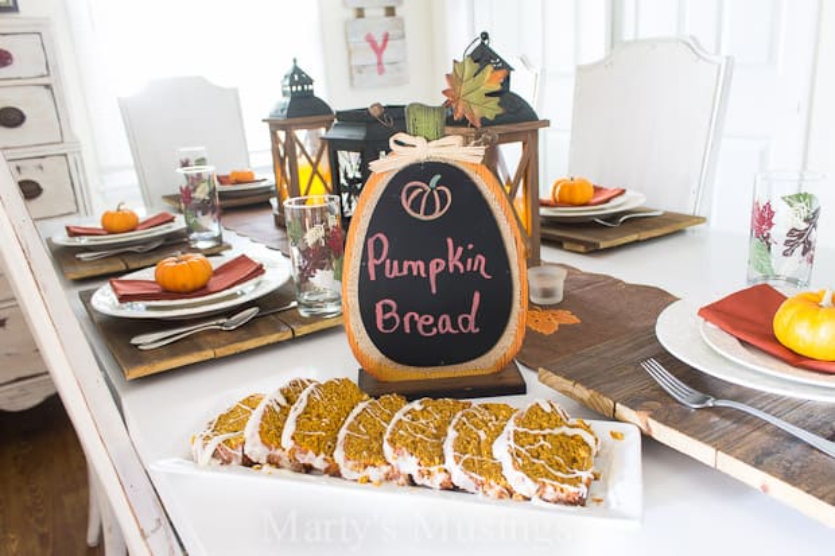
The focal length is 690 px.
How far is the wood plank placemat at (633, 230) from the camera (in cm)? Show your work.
Edges: (540, 235), (705, 222)
True span ≈ 32.7 cm
Apparent span = √((705 - 540)² + (235 - 222)²) = 166 px
Depth = focal length × true span / apparent span = 690 × 32.7 / 166 = 135.9 cm
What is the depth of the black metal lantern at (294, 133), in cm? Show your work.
Edges: (294, 59), (278, 227)
True span ≈ 37.8 cm
Apparent span = √((294 - 278)² + (227 - 59)²) = 169 px
Depth = focal length × true span / apparent span = 690 × 37.8 / 169 = 154.3 cm
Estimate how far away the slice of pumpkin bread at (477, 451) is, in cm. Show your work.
Edges: (480, 403), (480, 495)
True span ≈ 7.7 cm
Apparent span = 495 - 403 = 92 px
Depth = focal length × true span / apparent span = 690 × 7.7 / 92 = 57.8 cm
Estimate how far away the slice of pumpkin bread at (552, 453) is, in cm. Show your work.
Edges: (492, 448), (599, 448)
True span ≈ 8.7 cm
Apparent span = 599 - 492 = 107 px
Depth = focal length × true span / apparent span = 690 × 8.7 / 107 = 56.1 cm
